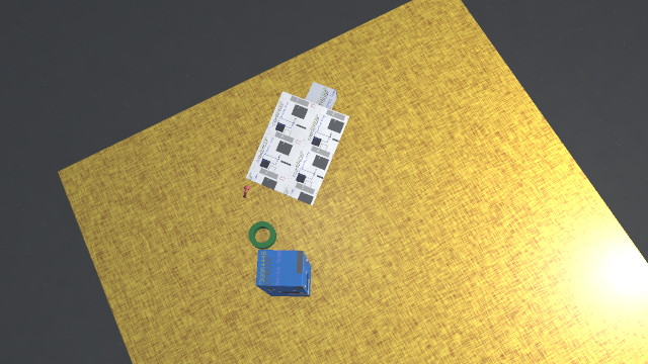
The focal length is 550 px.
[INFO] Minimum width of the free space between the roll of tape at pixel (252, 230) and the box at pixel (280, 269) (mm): 35 mm
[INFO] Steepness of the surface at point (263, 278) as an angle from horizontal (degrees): 0°
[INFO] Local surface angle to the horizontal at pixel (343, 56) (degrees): 0°
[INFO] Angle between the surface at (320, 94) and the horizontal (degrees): 0°
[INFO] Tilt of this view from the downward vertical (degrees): 17°
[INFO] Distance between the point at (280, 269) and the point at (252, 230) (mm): 202 mm
